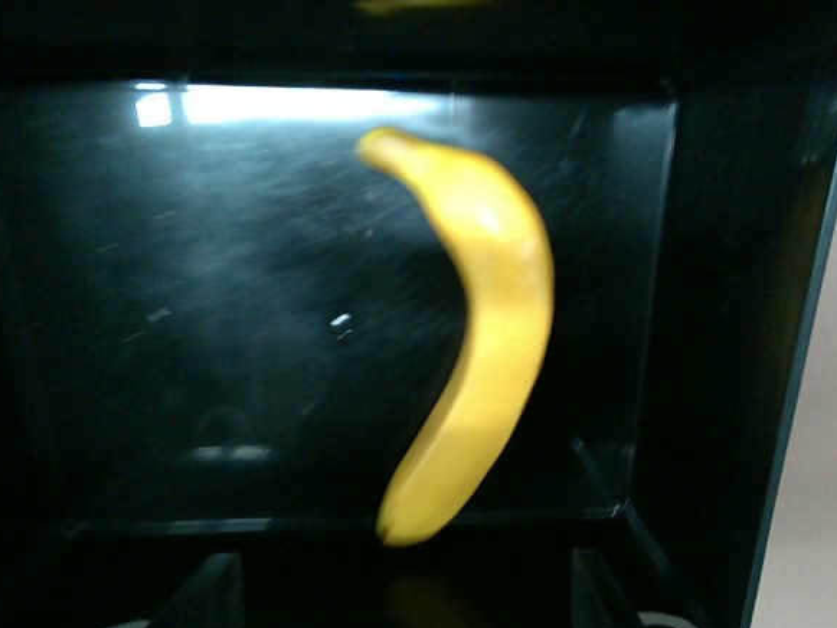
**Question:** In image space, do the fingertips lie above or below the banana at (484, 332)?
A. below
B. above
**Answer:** A

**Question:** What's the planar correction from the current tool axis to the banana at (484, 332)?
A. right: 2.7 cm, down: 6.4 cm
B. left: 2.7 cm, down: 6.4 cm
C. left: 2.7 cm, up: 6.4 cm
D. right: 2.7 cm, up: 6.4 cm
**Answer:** D

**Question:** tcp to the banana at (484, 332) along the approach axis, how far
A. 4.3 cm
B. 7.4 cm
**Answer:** B

